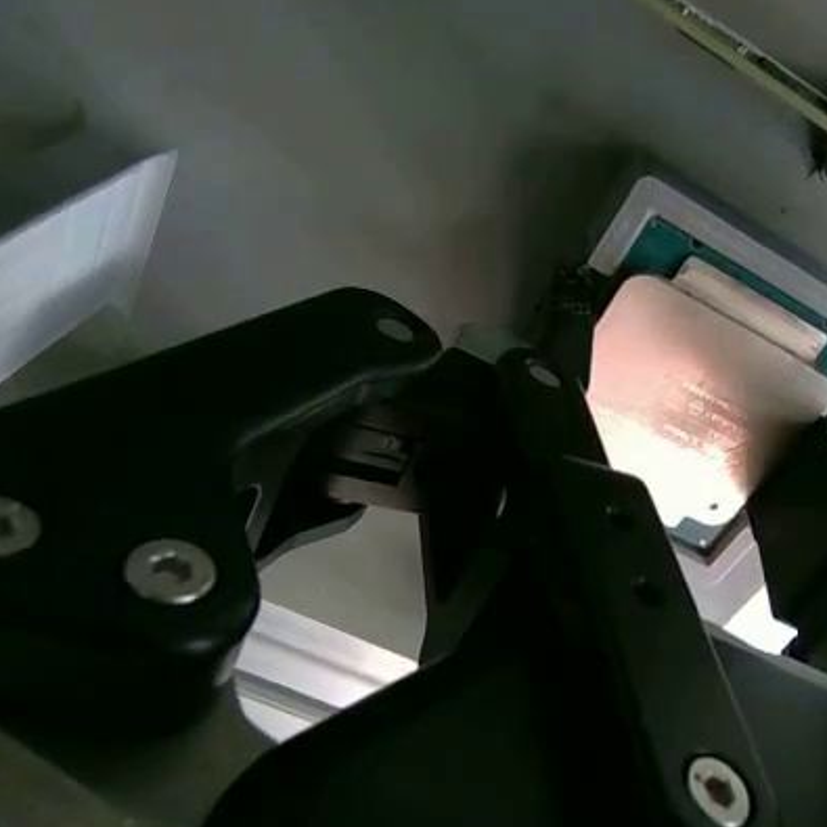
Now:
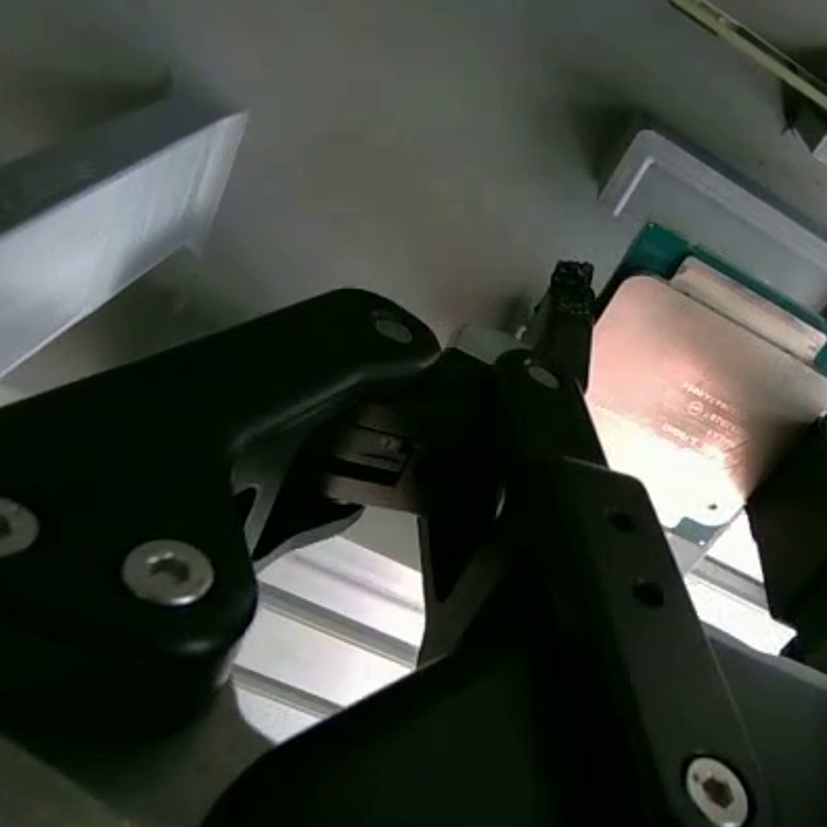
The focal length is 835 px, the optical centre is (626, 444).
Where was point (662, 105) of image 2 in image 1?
[666, 145]
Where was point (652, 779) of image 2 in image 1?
on the gripper
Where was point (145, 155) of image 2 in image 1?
[36, 215]
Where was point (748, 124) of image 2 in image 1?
[768, 167]
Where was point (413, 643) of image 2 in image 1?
hidden
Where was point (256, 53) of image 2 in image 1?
[183, 84]
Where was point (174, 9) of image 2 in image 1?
[83, 32]
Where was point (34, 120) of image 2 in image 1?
out of view
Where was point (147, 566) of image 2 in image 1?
on the gripper
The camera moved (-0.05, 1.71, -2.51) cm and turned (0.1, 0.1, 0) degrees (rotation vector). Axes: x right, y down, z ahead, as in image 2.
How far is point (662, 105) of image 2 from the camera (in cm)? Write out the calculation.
Match in image 1: (666, 145)
Lens distortion: small
Corrected for the turn = (666, 145) rotated by (-0.1, -0.1, 0) degrees = (665, 147)
Disparity in y = 147 - 105 = 42 px
Pixels from centre = 147 - 444 = -297 px
Depth = (focal length * move down - pixels from centre * move ahead) / disparity = (835 * 1.71 - (-297) * (-2.51)) / 42 = (1427.85 - 745.47) / 42 = 682.38 / 42 = 16.2 cm
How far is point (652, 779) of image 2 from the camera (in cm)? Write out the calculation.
Match in image 1: it moves with the camera, so can't triangulate
Depth by eye ≈ 6.1 cm
